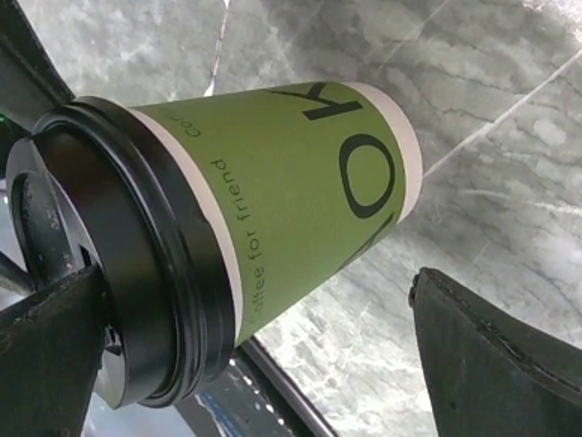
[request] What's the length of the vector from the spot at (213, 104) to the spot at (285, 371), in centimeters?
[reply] 20.5
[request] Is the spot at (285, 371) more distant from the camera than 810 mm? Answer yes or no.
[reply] No
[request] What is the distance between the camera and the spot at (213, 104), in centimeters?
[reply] 17.0
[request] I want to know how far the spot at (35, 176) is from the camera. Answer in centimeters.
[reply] 15.1
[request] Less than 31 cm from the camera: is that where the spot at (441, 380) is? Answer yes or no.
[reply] Yes
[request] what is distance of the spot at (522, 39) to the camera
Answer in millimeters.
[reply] 172
